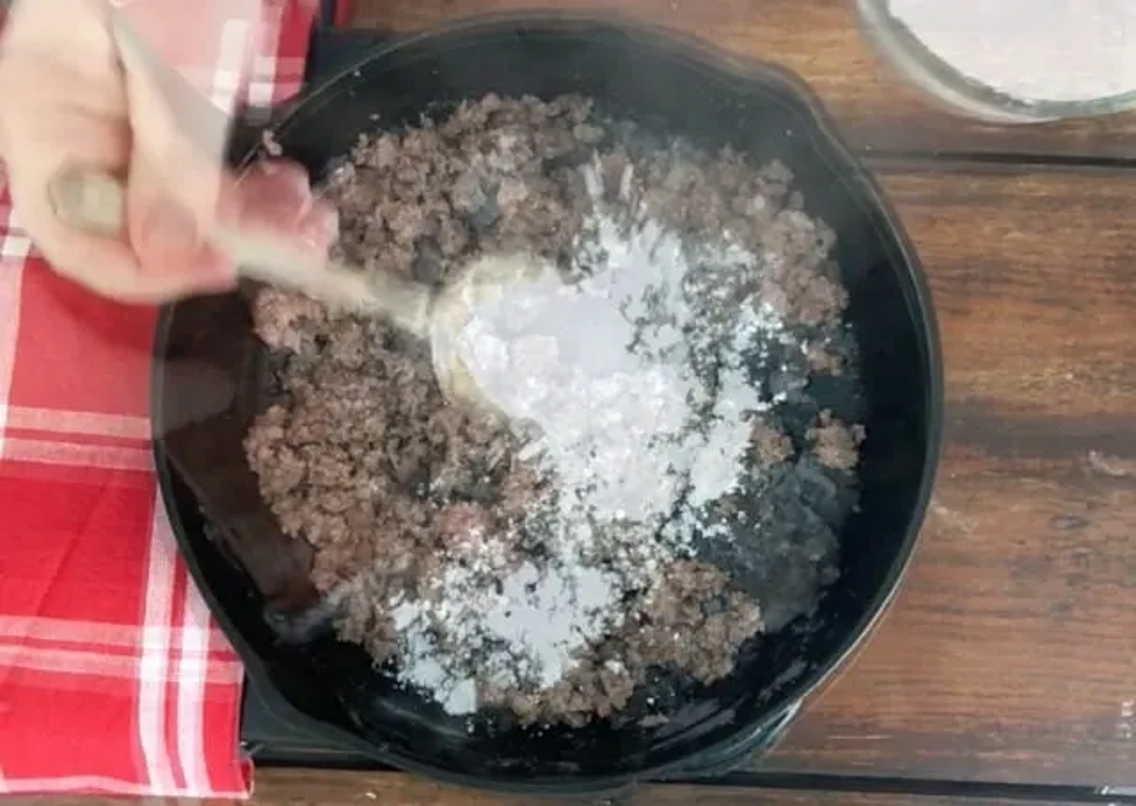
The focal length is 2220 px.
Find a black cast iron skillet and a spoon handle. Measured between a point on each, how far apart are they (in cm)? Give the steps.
Black cast iron skillet: at (281, 563), depth ≈ 81.4 cm
Spoon handle: at (254, 256), depth ≈ 79.8 cm
Difference across the image ≈ 11.2 cm
Depth difference = 81.4 - 79.8 = 1.6 cm
Distance = sqrt(difference across the image^2 + depth difference^2) = sqrt(11.2^2 + 1.6^2) = 11.3 cm
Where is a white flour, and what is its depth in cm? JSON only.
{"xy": [593, 453], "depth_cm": 81.6}
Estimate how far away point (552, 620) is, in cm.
81.3
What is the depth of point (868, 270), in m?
0.81
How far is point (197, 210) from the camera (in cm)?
74.3
